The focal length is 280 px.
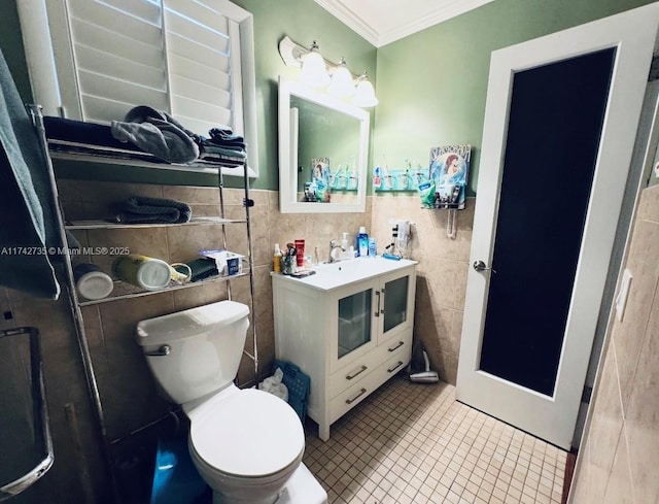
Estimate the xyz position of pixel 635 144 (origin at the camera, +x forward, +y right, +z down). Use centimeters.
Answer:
(118, 130, -45)

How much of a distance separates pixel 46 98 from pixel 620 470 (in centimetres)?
177

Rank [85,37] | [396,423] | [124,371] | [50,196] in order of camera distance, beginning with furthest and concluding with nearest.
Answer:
[396,423], [124,371], [85,37], [50,196]

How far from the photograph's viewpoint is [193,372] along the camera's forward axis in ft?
3.84

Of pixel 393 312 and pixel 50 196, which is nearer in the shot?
pixel 50 196

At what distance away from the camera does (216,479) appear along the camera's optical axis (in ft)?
2.91

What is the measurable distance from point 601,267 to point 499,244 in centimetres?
43

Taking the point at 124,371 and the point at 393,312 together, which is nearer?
the point at 124,371

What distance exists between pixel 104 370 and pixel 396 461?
142 cm

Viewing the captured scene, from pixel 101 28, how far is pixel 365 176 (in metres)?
1.57

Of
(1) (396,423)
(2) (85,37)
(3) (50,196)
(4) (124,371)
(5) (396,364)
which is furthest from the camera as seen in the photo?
(5) (396,364)

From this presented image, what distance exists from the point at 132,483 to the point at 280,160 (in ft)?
5.35

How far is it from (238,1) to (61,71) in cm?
84

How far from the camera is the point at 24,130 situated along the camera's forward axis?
717 mm

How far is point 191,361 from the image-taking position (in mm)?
1153

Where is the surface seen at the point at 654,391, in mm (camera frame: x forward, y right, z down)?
(420, 491, 210)

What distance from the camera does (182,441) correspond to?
1232 millimetres

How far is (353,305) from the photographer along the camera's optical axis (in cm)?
160

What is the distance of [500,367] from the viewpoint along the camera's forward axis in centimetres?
168

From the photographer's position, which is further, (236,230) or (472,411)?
(472,411)

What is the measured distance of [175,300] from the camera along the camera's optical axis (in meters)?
1.29

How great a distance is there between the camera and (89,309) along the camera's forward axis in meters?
1.08

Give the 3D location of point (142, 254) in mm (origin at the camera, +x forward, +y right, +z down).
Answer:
(1177, -791, 9)
